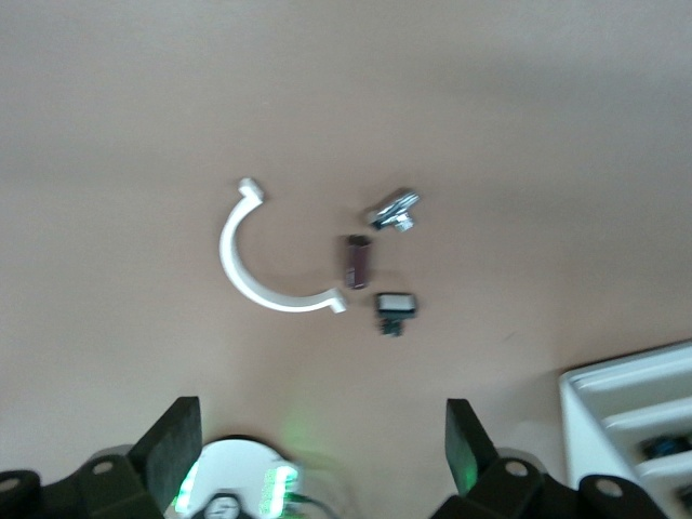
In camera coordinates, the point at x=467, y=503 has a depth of 3 in.
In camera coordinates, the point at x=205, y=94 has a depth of 17 in.
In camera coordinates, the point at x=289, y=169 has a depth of 18 in.
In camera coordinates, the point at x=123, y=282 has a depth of 21 in.
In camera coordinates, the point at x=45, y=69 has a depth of 16 in.
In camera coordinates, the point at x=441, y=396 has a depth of 25 in.
